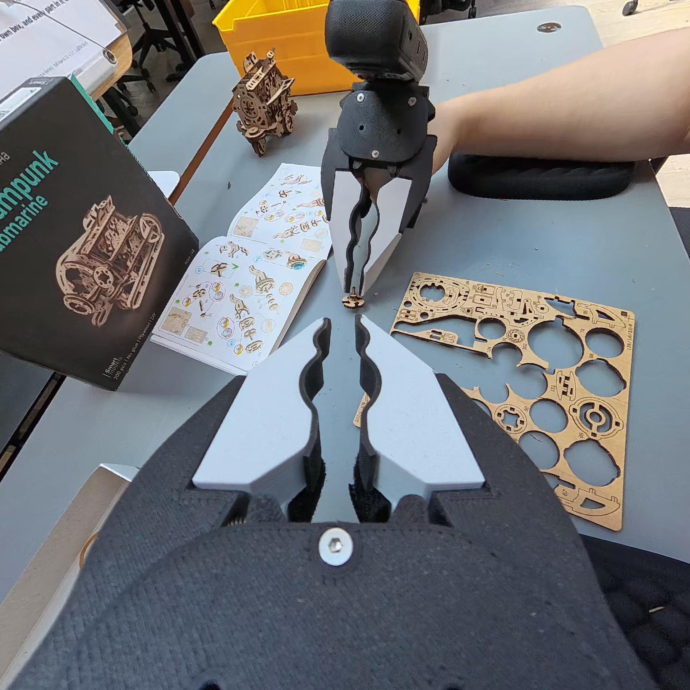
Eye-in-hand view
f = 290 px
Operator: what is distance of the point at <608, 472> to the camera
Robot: Roughly 196 mm.
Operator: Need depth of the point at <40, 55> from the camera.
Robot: Roughly 275 mm.
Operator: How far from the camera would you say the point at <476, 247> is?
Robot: Roughly 299 mm.
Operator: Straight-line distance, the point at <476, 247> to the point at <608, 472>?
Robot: Roughly 217 mm.
